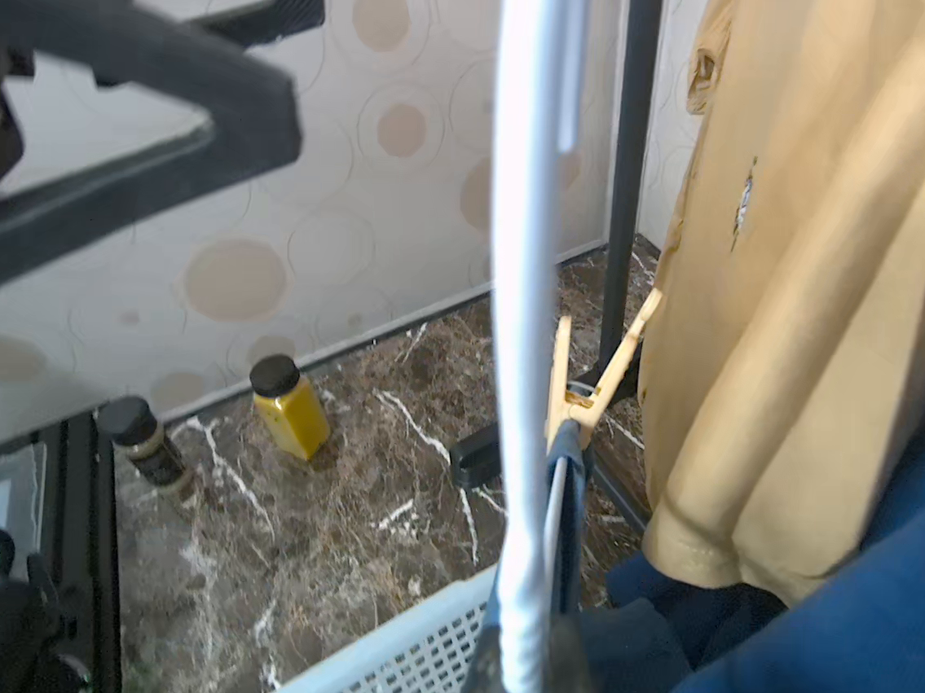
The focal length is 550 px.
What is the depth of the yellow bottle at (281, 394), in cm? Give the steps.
True size ≈ 10.7 cm
Edges: (262, 360), (315, 452)
Apparent size = √((315 - 262)² + (452 - 360)²) = 106 px
Depth = focal length · true size / apparent size = 550 · 10.7 / 106 = 55.5 cm
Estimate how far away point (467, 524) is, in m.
0.524
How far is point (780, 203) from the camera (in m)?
0.226
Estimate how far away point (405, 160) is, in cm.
64.9
